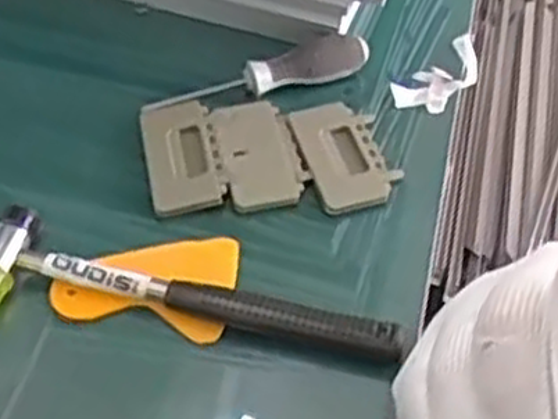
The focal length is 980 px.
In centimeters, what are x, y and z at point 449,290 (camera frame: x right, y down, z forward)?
(13.7, 6.6, 78.4)

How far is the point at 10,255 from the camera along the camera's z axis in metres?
0.559

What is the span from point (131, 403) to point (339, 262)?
317 millimetres

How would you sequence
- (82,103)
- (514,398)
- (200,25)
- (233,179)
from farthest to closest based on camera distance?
(82,103), (200,25), (233,179), (514,398)

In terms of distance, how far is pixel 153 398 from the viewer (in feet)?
3.455

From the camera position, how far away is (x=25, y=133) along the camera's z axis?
2.798 feet

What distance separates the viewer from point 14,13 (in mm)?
778

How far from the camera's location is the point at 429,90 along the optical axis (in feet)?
2.212

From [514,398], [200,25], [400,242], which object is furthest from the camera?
[400,242]

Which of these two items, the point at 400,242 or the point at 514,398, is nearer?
the point at 514,398

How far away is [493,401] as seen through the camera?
0.240 m

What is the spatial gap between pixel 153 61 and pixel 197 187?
19.9 centimetres

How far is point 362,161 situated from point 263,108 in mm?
81

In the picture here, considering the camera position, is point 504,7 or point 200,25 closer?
point 200,25

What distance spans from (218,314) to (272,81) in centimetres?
18.9

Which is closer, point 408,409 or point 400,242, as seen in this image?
point 408,409

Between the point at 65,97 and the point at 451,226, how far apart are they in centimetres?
33.6

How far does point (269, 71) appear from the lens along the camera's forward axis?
65.9 cm

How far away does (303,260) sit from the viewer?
2.852 ft

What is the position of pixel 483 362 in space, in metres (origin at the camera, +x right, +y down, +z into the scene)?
(0.051, 0.038, 0.242)

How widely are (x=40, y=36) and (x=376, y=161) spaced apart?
1.047 ft

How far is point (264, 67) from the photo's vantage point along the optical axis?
65.7 cm

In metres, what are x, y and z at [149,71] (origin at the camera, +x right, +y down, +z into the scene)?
(-0.103, -0.110, 0.779)
